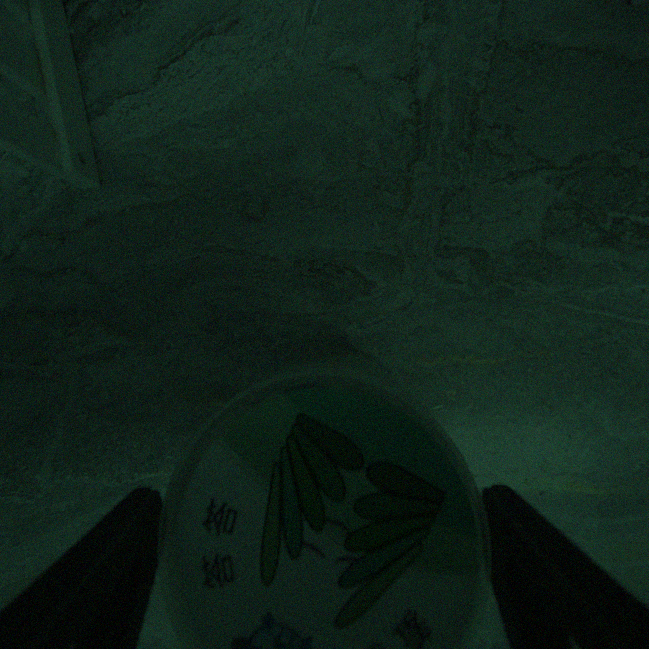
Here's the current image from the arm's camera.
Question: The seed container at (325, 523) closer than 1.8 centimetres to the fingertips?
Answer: yes

